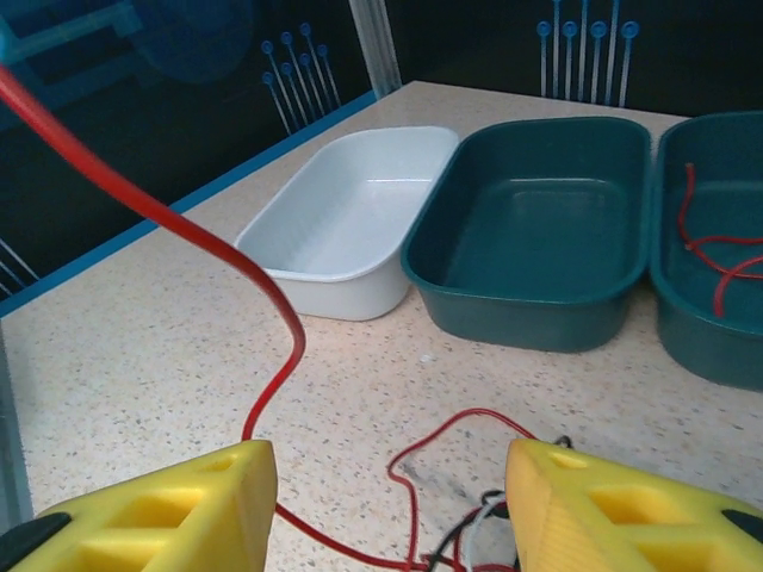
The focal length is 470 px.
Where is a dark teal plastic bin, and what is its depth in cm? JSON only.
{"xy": [526, 249], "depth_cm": 40.9}
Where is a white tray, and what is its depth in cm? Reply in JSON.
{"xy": [327, 237], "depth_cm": 50.3}
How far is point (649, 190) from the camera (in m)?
0.327
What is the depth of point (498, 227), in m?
0.443
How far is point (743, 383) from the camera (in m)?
0.263
